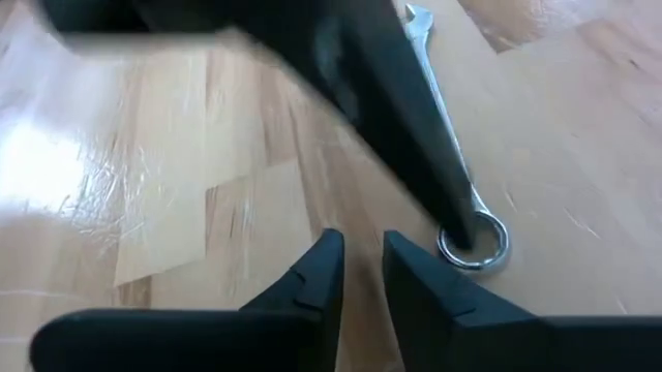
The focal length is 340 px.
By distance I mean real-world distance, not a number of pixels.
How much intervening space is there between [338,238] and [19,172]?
0.508ft

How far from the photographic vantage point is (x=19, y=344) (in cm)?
11.3

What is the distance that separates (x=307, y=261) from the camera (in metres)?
0.08

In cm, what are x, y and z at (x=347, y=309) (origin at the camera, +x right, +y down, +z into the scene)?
(0.4, 3.6, 10.1)

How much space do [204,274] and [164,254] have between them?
1.9cm

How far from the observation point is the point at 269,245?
116 mm

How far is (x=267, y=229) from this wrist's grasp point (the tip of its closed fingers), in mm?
35

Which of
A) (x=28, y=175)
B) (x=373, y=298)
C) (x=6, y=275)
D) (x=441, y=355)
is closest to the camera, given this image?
(x=441, y=355)

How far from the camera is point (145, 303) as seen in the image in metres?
0.11

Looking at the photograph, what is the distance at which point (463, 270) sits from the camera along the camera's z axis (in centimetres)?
10.0

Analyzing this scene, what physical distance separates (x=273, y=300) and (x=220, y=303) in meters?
0.06

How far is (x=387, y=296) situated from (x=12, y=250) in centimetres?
14.6

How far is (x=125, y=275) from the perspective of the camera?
12.0cm

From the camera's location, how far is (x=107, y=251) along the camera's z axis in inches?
4.95

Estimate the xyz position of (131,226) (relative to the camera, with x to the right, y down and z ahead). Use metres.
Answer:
(-0.079, 0.015, 0.129)

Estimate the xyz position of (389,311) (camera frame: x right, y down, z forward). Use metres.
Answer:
(0.015, 0.034, 0.093)

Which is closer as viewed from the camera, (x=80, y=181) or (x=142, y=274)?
(x=142, y=274)

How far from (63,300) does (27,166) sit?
0.07 metres

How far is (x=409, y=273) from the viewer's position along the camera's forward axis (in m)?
0.08

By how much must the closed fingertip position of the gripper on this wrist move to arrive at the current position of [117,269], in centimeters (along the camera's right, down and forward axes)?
(-9.0, 1.0, 1.2)

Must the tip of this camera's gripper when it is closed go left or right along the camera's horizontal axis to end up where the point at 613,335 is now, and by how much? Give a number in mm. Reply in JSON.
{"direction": "right", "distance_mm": 19}

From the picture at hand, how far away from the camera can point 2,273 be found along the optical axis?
0.416ft

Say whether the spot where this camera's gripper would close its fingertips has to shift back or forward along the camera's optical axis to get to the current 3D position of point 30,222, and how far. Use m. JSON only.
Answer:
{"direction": "forward", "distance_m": 0.027}

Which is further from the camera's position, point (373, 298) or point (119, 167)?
point (119, 167)

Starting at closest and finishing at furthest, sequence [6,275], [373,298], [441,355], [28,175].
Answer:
[441,355], [373,298], [6,275], [28,175]

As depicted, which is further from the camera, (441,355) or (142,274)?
(142,274)

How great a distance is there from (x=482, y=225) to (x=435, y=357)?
0.174 feet
